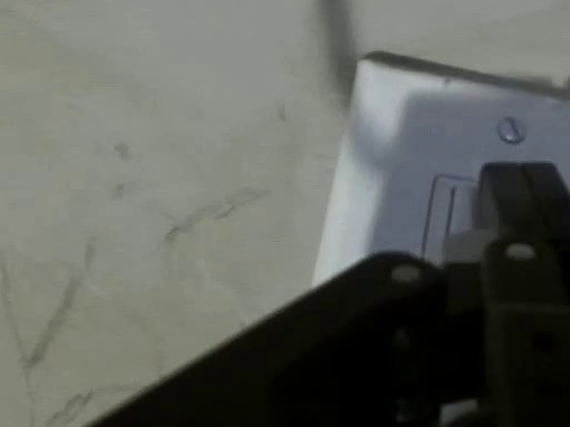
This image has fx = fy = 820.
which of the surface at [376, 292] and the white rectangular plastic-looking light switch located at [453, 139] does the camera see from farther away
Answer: the white rectangular plastic-looking light switch located at [453, 139]
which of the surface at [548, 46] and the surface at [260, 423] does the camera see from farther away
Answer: the surface at [548, 46]
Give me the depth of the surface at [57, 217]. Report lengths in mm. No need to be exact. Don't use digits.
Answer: one hundred ninety-six millimetres
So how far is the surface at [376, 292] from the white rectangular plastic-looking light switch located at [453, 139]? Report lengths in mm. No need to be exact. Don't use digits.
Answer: eighty-five millimetres
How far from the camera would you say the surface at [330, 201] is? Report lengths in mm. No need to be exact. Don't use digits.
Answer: one hundred ninety-six millimetres
